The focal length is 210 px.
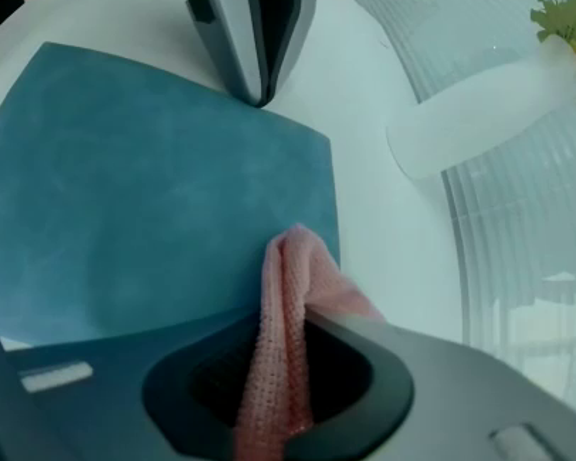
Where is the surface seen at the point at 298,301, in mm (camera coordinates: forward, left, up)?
(106, -5, -35)

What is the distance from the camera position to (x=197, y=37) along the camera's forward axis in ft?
0.400

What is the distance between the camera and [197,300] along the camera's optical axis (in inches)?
3.72

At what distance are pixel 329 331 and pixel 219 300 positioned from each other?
0.173 feet

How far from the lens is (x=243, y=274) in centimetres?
11.0

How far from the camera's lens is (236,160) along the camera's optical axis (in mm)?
119

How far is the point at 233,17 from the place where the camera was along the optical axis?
0.079m

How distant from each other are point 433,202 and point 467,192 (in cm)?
12.4

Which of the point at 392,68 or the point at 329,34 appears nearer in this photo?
the point at 329,34

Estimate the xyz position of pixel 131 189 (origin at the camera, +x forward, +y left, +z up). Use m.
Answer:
(0.084, 0.072, 0.017)

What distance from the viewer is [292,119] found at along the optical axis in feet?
0.501

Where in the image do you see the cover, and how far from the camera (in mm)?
(136, 197), 85 mm

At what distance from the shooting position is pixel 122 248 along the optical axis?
0.079 m

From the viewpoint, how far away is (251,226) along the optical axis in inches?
4.62

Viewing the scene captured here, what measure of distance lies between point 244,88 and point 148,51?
0.076 metres

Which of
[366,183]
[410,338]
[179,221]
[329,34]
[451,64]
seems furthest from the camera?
[451,64]

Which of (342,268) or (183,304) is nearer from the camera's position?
(183,304)

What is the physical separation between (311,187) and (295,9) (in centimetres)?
12.7
